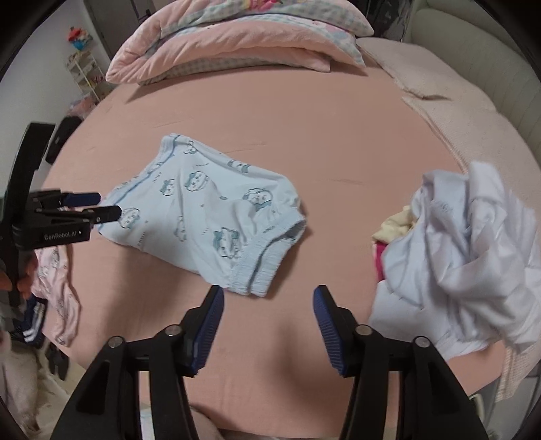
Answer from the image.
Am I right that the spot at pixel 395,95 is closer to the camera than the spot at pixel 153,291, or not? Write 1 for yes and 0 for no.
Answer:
0
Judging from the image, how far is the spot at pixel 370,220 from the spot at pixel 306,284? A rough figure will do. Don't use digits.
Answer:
thirteen centimetres
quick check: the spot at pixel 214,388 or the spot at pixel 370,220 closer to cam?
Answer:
the spot at pixel 214,388
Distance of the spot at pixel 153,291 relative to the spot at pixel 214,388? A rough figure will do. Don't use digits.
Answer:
sixteen centimetres
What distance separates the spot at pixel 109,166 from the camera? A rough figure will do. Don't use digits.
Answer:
forty-one centimetres
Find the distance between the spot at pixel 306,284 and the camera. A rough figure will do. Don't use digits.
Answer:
twenty-four centimetres
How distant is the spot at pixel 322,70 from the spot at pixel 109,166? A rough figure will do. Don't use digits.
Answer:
sixty-six centimetres
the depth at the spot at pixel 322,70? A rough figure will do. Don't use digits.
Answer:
forty-seven centimetres
